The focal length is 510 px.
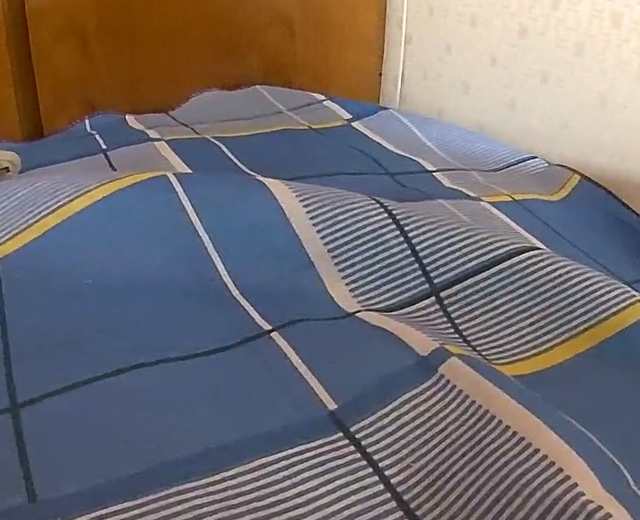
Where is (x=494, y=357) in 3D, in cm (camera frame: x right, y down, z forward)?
(7.2, 3.5, 19.4)

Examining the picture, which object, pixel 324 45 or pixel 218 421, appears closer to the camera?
pixel 218 421

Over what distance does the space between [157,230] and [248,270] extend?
0.147 feet

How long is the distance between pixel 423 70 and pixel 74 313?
19.11 inches

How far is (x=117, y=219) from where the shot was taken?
0.218 meters

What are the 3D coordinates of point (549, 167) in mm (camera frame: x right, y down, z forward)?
(200, -91, 408)

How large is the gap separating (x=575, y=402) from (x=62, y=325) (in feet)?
0.658

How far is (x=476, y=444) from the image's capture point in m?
0.137

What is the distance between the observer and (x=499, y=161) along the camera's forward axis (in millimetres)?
417

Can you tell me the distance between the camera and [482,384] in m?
0.152

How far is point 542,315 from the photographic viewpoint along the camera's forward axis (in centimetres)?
20.5

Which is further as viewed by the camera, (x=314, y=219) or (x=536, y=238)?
(x=536, y=238)

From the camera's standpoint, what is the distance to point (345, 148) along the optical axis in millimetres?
390

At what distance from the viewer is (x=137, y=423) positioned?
0.462 feet

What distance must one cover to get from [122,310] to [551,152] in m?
0.400

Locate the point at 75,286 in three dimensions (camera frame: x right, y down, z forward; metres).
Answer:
(-0.104, 0.008, 0.201)

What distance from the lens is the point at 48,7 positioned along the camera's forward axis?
36.3cm

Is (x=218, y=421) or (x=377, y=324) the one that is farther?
(x=377, y=324)

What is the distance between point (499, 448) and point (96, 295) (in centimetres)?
16.4

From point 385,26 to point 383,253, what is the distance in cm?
45.4

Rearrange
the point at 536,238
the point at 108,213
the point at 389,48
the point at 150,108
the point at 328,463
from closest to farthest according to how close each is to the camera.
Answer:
1. the point at 328,463
2. the point at 108,213
3. the point at 536,238
4. the point at 150,108
5. the point at 389,48

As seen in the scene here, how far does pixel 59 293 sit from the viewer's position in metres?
0.196

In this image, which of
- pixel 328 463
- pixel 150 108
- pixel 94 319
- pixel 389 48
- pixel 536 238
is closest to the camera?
pixel 328 463
